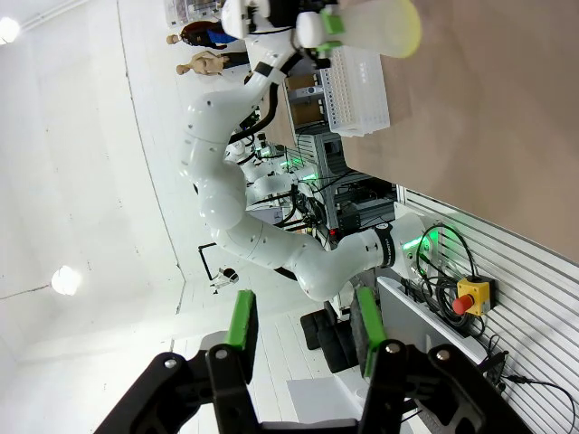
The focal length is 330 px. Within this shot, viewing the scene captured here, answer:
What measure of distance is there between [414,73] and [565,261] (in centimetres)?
44.0

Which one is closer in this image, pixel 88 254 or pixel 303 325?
pixel 303 325

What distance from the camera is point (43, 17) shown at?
307.1 centimetres

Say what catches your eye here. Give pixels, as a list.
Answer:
- flask (375, 25)

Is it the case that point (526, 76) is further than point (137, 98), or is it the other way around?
point (137, 98)

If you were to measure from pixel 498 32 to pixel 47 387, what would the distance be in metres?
4.493

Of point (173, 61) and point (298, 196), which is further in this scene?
point (173, 61)

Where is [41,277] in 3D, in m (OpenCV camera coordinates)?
(-3.849, 0.864, 3.991)

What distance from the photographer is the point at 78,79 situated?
11.693ft

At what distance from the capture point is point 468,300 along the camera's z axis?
63.6 centimetres

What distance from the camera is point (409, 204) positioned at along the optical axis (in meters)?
0.951

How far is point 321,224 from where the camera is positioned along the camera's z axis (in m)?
2.050

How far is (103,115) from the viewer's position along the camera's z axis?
3.819 metres

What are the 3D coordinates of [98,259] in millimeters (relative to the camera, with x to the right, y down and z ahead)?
(-2827, 570, 4245)

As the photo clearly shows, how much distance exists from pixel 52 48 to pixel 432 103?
5.087 metres

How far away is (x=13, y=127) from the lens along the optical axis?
11.066ft

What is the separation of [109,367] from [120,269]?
1665mm

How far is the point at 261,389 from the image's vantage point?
8.882ft
